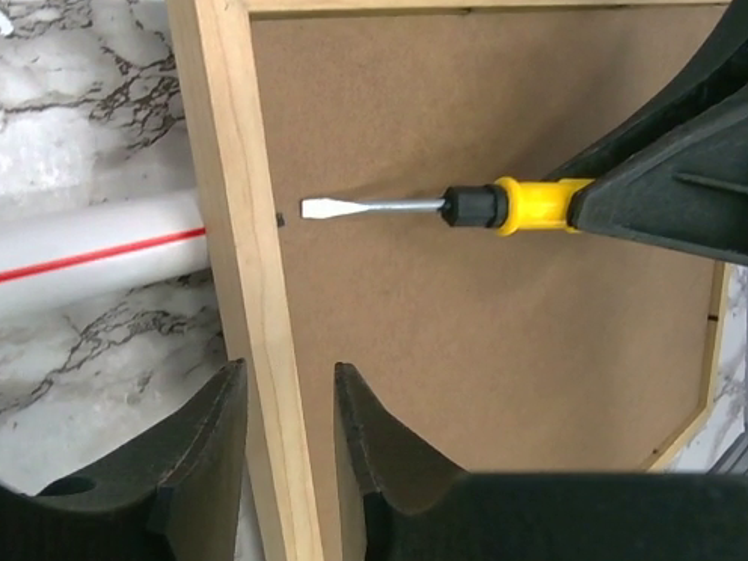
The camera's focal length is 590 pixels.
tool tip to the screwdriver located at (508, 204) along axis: 7 cm
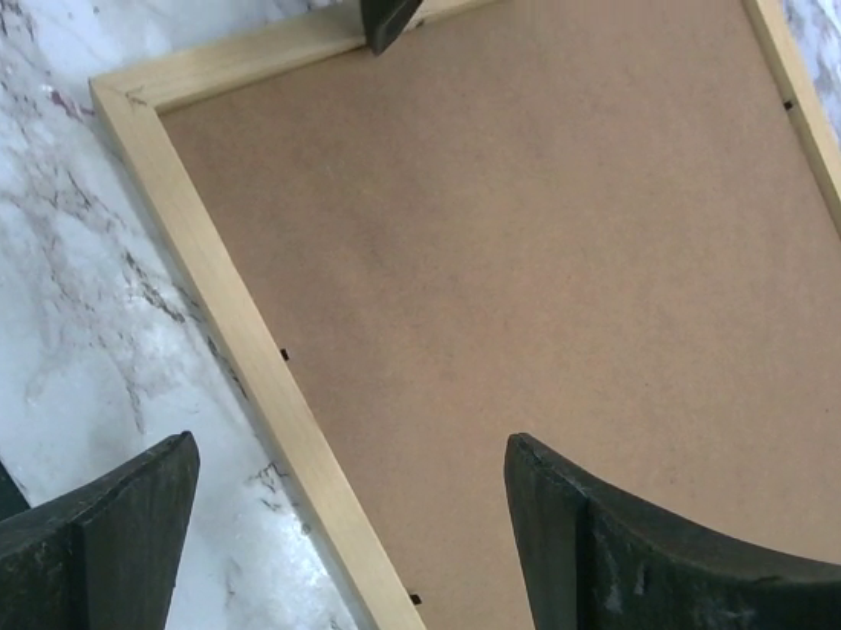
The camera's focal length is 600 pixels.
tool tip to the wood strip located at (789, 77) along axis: 24 cm
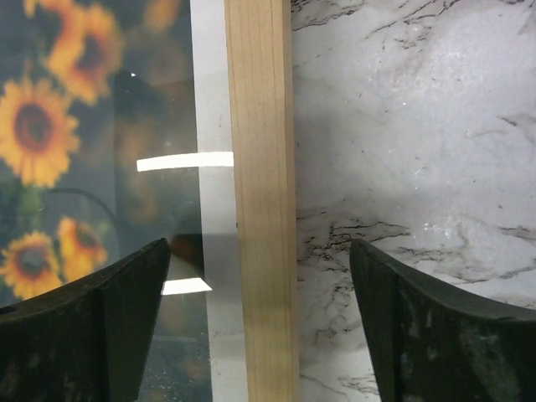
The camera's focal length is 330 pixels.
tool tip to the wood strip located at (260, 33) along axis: 5 cm
